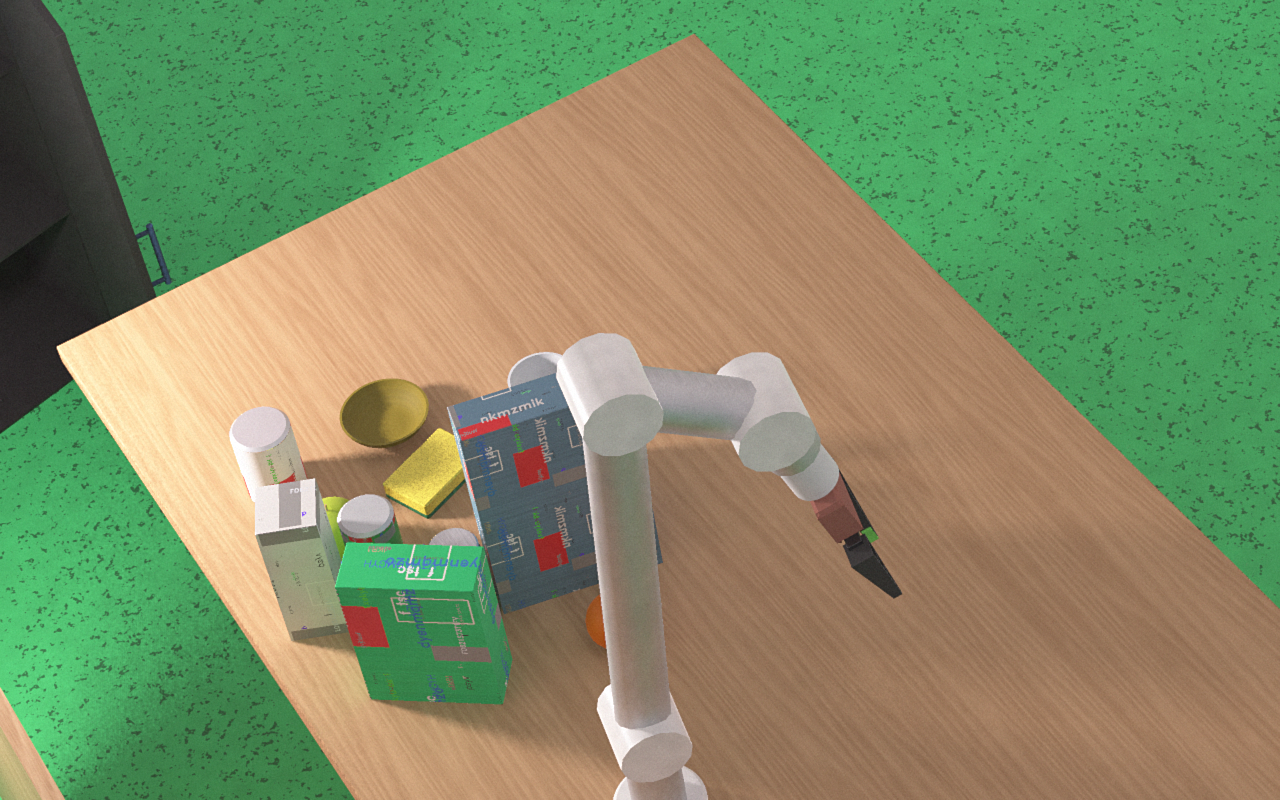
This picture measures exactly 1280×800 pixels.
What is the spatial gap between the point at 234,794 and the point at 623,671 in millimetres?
1579

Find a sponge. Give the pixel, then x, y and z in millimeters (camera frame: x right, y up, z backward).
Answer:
(428, 476), at (-255, -92, -3623)

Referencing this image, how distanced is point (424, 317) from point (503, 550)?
523mm

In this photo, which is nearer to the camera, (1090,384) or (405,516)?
(405,516)

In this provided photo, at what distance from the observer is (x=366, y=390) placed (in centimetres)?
373.7

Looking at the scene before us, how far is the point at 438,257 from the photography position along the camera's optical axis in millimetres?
3917

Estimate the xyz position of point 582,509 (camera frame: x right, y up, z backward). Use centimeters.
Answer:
(-6.5, -12.4, -341.0)

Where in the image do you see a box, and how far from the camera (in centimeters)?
(529, 491), 336.3 centimeters

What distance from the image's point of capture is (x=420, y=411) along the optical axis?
371.5cm

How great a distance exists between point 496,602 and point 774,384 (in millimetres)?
633

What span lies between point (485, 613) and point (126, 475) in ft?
5.802

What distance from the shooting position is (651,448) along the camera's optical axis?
11.950 feet

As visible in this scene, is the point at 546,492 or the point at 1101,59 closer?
the point at 546,492

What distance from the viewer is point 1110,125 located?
5.214 meters

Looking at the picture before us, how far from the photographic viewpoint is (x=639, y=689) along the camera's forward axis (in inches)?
120.42

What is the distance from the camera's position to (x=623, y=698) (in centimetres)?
307.8

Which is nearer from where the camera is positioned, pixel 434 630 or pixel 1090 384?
pixel 434 630

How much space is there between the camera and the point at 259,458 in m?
3.583

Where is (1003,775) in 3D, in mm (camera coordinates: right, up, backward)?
(394, -407, -3255)
